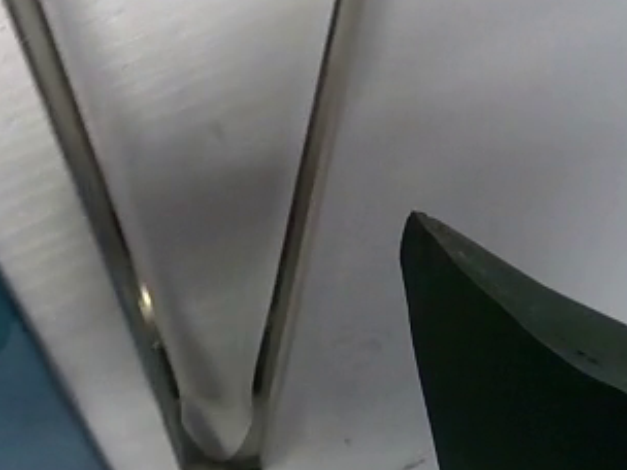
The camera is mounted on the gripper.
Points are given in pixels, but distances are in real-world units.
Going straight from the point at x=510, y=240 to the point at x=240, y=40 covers 8.0 cm.
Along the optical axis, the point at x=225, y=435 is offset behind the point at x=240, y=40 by 3.7 cm.
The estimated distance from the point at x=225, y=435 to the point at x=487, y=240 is 8.3 cm.
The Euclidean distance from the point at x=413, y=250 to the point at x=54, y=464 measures 11.8 cm.
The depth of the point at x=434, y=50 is 18.1 cm.
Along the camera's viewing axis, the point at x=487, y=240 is 19.9 cm out.
